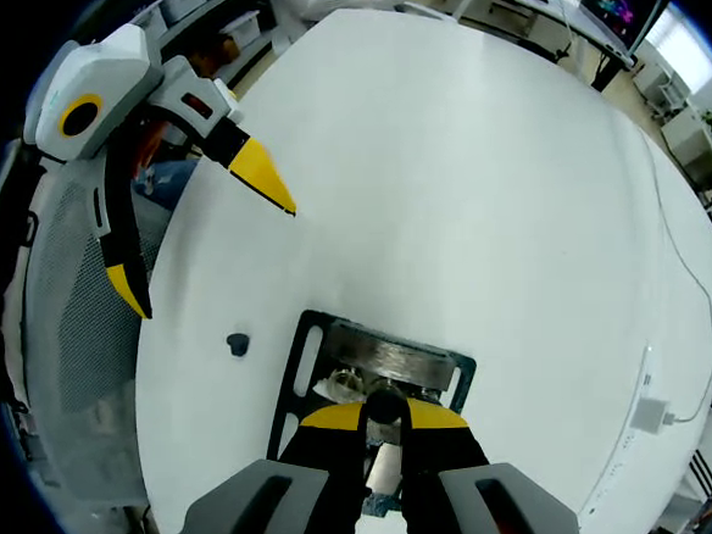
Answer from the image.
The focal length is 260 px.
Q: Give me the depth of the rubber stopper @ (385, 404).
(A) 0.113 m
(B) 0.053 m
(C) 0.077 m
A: (A)
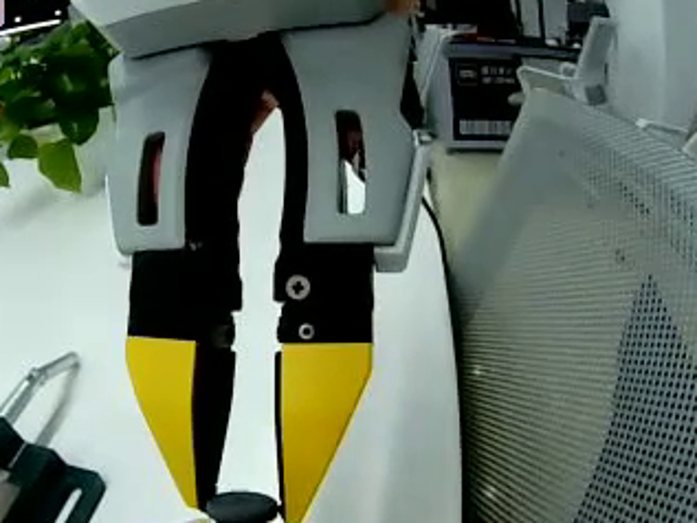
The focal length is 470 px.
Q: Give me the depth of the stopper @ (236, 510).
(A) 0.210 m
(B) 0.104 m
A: (B)
